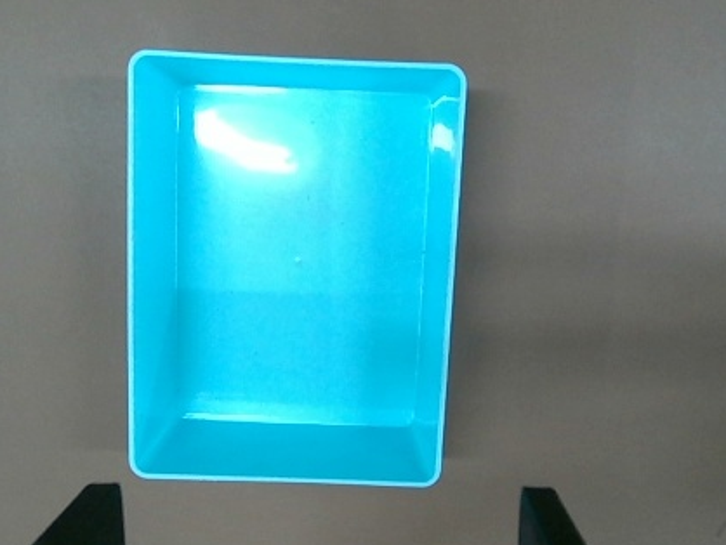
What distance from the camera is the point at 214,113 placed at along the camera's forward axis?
580 mm

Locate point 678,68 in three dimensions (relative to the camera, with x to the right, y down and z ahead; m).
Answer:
(0.276, -0.179, 0.585)

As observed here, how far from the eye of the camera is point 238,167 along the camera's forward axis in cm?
58.7

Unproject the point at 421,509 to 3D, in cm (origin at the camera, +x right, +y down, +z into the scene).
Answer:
(5.5, 22.5, 63.7)

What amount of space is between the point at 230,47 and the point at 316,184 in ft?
0.450

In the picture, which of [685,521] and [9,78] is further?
[685,521]

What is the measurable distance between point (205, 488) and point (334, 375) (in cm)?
16.2

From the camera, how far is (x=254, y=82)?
0.562m

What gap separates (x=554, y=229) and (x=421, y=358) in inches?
6.54

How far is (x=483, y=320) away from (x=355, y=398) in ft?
0.453

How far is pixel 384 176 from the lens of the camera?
23.33 inches

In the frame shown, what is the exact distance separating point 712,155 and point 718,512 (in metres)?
0.343

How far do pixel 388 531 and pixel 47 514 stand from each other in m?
0.320

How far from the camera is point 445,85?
20.79 inches

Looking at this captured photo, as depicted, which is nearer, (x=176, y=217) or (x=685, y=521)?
(x=176, y=217)

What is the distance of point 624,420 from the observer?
0.631 meters

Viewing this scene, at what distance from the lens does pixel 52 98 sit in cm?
57.2

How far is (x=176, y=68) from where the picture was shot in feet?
1.690

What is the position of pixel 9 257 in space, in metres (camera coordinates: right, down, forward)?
(-0.312, -0.013, 0.591)

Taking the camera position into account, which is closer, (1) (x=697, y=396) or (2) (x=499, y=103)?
(2) (x=499, y=103)

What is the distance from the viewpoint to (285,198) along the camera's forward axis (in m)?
0.593
